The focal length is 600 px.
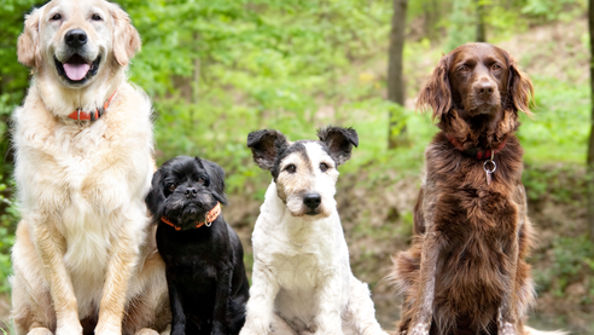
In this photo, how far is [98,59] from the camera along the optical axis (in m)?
3.33

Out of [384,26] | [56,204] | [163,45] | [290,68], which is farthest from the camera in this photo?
[384,26]

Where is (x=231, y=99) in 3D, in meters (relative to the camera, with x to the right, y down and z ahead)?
(-1.62, -1.66, 14.55)

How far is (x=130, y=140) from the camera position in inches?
136

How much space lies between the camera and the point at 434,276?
3.56 m

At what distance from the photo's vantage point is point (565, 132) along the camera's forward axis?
12759 millimetres

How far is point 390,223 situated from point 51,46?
9.40 metres

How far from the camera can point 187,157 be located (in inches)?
139

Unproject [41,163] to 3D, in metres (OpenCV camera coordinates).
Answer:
(-1.44, -0.02, 3.31)

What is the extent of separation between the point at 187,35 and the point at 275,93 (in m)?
2.69

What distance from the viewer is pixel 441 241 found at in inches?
142

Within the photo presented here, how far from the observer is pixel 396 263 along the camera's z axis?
4035 mm

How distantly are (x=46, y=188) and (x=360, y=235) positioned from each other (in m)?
9.07

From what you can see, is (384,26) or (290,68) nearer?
(290,68)

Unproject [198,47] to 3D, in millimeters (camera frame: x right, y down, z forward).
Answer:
(-1648, -2001, 9829)

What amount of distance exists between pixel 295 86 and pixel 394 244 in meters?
4.13

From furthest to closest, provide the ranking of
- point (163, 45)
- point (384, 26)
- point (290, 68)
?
point (384, 26), point (290, 68), point (163, 45)

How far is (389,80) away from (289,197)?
11557mm

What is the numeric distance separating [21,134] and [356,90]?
47.1ft

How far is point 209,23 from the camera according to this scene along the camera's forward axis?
34.1 feet

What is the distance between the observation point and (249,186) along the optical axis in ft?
43.4

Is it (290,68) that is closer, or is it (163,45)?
(163,45)

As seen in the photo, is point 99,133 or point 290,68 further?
point 290,68
